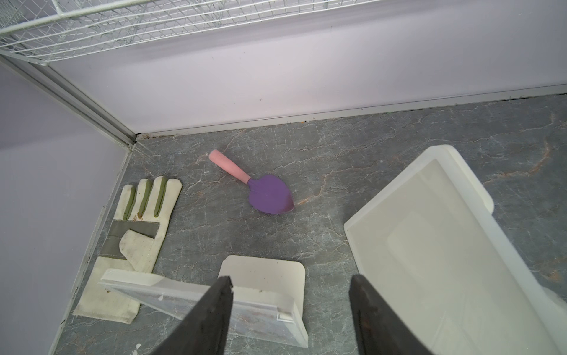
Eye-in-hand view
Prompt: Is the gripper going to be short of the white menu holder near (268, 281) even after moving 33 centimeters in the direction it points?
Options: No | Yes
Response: No

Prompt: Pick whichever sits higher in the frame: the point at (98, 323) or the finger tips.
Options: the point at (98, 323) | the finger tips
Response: the finger tips

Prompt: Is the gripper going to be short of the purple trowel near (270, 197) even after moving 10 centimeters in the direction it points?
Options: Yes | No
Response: Yes

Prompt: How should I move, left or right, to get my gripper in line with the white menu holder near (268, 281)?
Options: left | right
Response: left

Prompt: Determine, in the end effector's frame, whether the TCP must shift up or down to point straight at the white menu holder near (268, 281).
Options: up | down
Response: down

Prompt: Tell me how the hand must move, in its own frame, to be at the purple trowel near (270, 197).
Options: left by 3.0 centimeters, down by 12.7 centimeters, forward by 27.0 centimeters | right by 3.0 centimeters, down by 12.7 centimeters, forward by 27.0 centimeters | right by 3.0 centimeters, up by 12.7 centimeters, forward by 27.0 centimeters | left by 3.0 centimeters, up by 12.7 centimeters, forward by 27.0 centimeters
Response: left by 3.0 centimeters, down by 12.7 centimeters, forward by 27.0 centimeters

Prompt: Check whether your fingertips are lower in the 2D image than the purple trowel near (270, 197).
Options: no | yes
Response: yes

